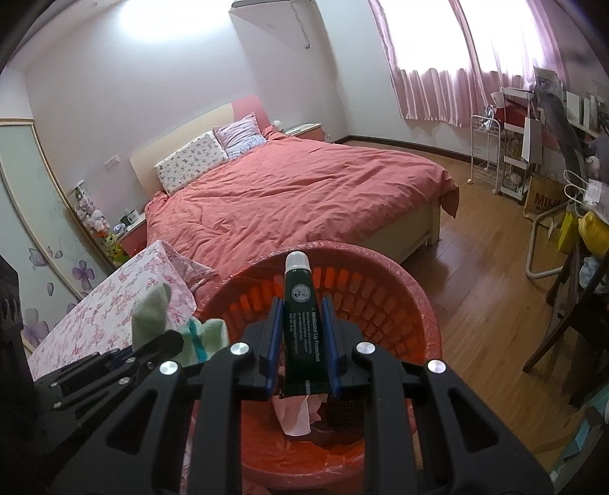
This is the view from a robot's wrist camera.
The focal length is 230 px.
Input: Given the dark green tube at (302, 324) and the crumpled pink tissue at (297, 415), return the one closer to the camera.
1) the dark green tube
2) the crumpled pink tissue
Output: 1
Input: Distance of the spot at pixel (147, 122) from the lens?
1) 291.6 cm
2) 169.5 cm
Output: 2
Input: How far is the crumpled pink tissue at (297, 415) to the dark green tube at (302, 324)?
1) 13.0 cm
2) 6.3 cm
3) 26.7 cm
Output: 3
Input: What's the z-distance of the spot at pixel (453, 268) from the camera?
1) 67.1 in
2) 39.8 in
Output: 2
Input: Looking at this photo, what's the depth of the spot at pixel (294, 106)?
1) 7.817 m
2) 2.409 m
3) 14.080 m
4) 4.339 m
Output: 2
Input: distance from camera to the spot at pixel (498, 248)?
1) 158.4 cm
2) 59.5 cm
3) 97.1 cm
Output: 3
